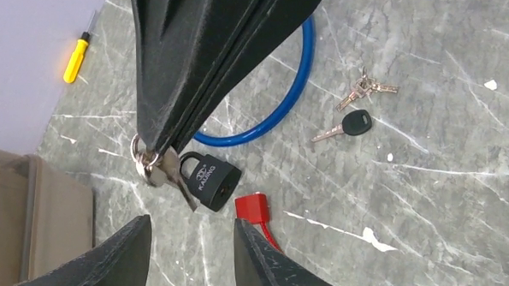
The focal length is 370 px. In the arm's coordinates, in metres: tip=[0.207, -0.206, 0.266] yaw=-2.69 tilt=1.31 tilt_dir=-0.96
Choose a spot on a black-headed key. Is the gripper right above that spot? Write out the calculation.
Black-headed key: pixel (352, 124)
Spot straight below the gripper: (332, 285)
Offset right in the picture ~ 0.041 m
Offset up in the picture ~ 0.161 m
Picture right, in the arm's axes = (cos(yaw), sin(yaw)) = (cos(-2.69), sin(-2.69)) = (-0.900, -0.436)
Picture up, in the arm's axes = (-sin(yaw), cos(yaw)) = (0.436, -0.900)
Move = offset right * picture right + offset up * picture up = 0.041 * (-0.900, -0.436) + 0.161 * (0.436, -0.900) = (0.033, -0.163) m
Target = tip + move = (0.207, -0.206) + (0.033, -0.163) = (0.240, -0.369) m
Length of the move = sqrt(0.033**2 + (-0.163)**2) = 0.166 m
Lined up (within 0.02 m)? 0.166 >= 0.02, so no
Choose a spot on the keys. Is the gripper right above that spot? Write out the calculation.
Keys: pixel (160, 169)
Spot straight below the gripper: (332, 285)
Offset right in the picture ~ 0.003 m
Offset up in the picture ~ 0.014 m
Picture right, in the arm's axes = (cos(yaw), sin(yaw)) = (cos(-2.69), sin(-2.69)) = (-0.900, -0.436)
Picture up, in the arm's axes = (-sin(yaw), cos(yaw)) = (0.436, -0.900)
Move = offset right * picture right + offset up * picture up = 0.003 * (-0.900, -0.436) + 0.014 * (0.436, -0.900) = (0.003, -0.014) m
Target = tip + move = (0.207, -0.206) + (0.003, -0.014) = (0.210, -0.220) m
Length of the move = sqrt(0.003**2 + (-0.014)**2) = 0.014 m
Lined up (within 0.02 m)? 0.014 < 0.02, so yes
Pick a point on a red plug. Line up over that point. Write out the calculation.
Red plug: pixel (252, 206)
Spot straight below the gripper: (332, 285)
Offset right in the picture ~ -0.069 m
Offset up in the picture ~ 0.084 m
Picture right, in the arm's axes = (cos(yaw), sin(yaw)) = (cos(-2.69), sin(-2.69)) = (-0.900, -0.436)
Picture up, in the arm's axes = (-sin(yaw), cos(yaw)) = (0.436, -0.900)
Move = offset right * picture right + offset up * picture up = -0.069 * (-0.900, -0.436) + 0.084 * (0.436, -0.900) = (0.099, -0.046) m
Target = tip + move = (0.207, -0.206) + (0.099, -0.046) = (0.306, -0.252) m
Length of the move = sqrt(0.099**2 + (-0.046)**2) = 0.109 m
Lined up to begin with (within 0.02 m)? 0.109 >= 0.02, so no
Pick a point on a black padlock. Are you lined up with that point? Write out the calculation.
Black padlock: pixel (215, 179)
Spot straight below the gripper: (332, 285)
Offset right in the picture ~ -0.111 m
Offset up in the picture ~ 0.120 m
Picture right, in the arm's axes = (cos(yaw), sin(yaw)) = (cos(-2.69), sin(-2.69)) = (-0.900, -0.436)
Picture up, in the arm's axes = (-sin(yaw), cos(yaw)) = (0.436, -0.900)
Move = offset right * picture right + offset up * picture up = -0.111 * (-0.900, -0.436) + 0.120 * (0.436, -0.900) = (0.152, -0.060) m
Target = tip + move = (0.207, -0.206) + (0.152, -0.060) = (0.359, -0.266) m
Length of the move = sqrt(0.152**2 + (-0.060)**2) = 0.163 m
Lined up (within 0.02 m)? 0.163 >= 0.02, so no
